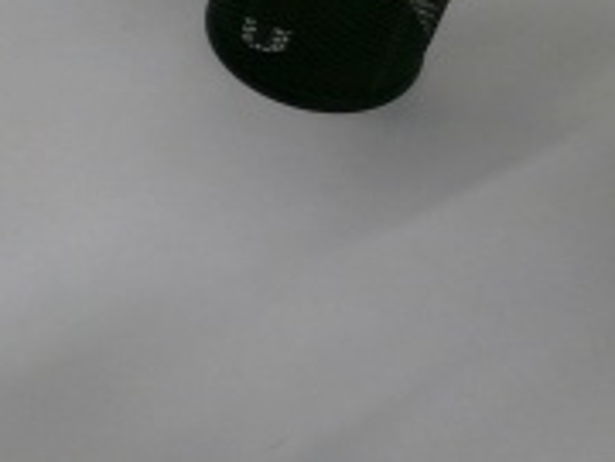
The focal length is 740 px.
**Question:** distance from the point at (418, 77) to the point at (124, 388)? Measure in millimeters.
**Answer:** 163

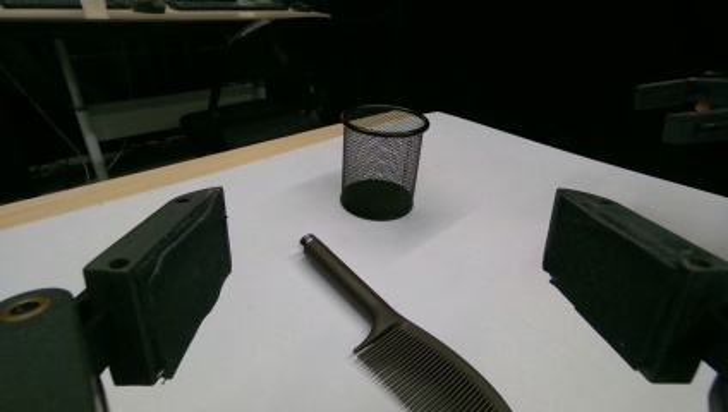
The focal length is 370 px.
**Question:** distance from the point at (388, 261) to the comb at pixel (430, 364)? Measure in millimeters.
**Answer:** 115

